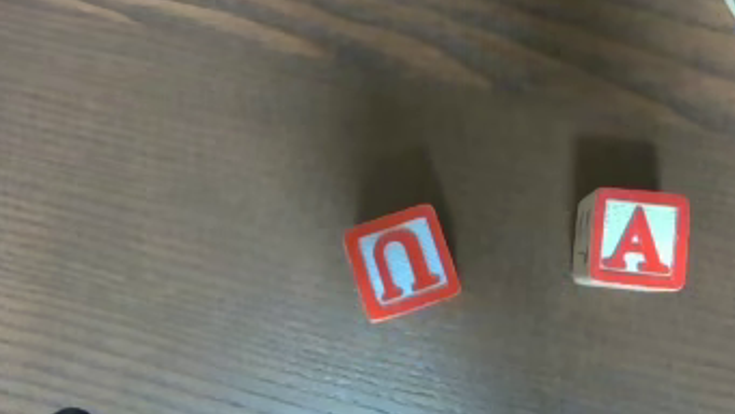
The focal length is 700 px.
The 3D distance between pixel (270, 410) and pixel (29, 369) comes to 88 mm.
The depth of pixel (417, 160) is 252 mm.
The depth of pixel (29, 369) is 258 mm.
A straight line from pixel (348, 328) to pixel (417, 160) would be 64 mm long.
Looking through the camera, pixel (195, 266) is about 256 mm away.
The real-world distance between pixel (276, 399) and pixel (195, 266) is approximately 56 mm.
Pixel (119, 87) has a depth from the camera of 267 mm.
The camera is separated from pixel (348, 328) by 247 mm.
